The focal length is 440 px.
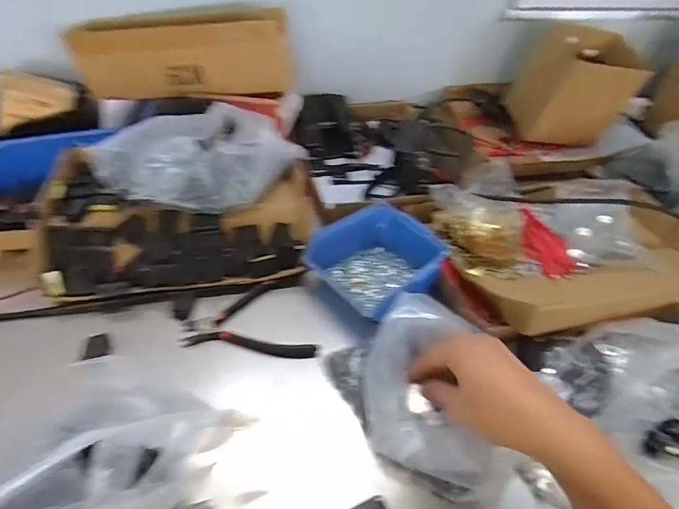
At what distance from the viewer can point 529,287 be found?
56.0 cm

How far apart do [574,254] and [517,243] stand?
0.300 ft

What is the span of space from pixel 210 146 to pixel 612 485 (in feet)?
1.589

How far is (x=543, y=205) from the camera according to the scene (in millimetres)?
677

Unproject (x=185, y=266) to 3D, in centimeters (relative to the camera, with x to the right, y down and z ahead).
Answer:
(-18.8, 1.5, 53.6)

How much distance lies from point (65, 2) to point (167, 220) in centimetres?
59.5

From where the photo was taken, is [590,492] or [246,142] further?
[246,142]

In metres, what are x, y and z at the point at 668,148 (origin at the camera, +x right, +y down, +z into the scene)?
(0.529, -0.171, 0.707)

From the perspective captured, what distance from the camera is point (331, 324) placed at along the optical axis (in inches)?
20.83

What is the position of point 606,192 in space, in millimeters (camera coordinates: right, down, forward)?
(404, -94, 665)

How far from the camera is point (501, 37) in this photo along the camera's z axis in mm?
811

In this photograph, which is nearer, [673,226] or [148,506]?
[148,506]

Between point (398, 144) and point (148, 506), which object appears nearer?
point (148, 506)

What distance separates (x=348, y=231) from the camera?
570 mm

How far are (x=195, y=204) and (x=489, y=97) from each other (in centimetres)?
61.5

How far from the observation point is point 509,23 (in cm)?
79.4

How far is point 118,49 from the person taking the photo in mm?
642

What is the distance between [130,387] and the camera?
1.320ft

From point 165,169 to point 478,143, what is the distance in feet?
1.815

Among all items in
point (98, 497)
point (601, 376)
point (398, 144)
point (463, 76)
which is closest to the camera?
point (98, 497)

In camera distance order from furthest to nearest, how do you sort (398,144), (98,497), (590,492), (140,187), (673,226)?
1. (398,144)
2. (673,226)
3. (140,187)
4. (98,497)
5. (590,492)

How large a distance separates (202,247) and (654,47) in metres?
1.037

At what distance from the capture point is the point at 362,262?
0.583 m
